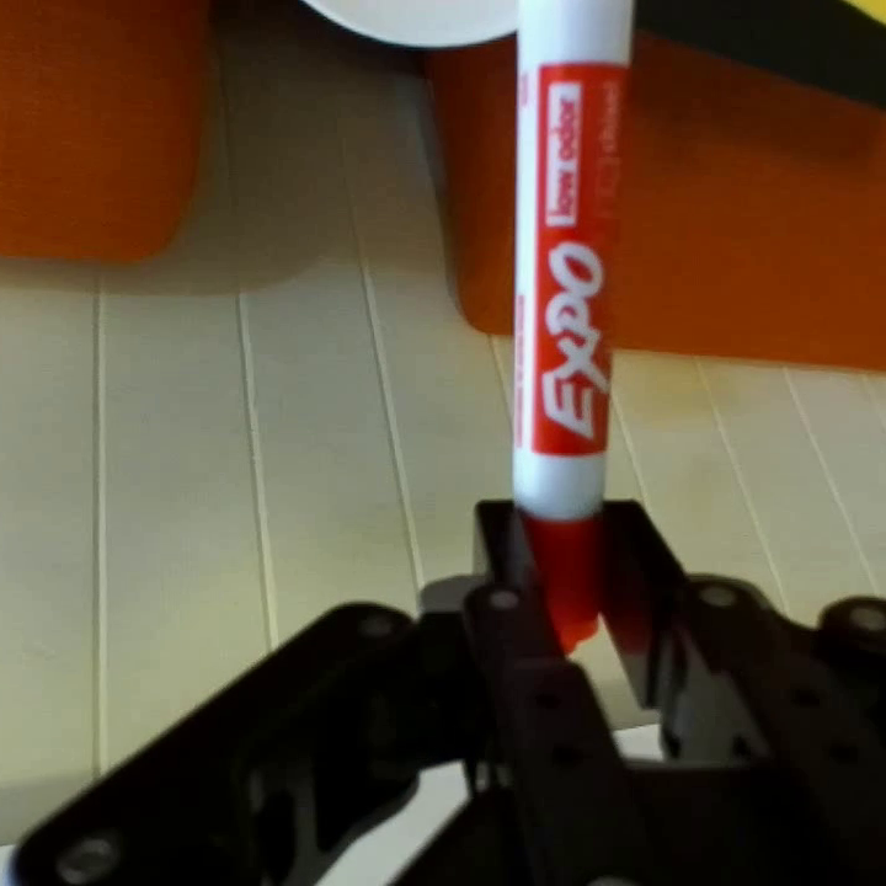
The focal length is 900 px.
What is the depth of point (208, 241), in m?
0.55
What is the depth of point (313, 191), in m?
0.60
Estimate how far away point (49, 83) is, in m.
0.40
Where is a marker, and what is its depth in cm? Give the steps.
Location: (551, 484)
Endpoints: (516, 321), (609, 325)
Size in pixels = √((609 - 516)² + (325 - 321)²) = 93 px
True size ≈ 1.5 cm
Distance = focal length · true size / size in pixels = 900 · 1.5 / 93 = 14.5 cm
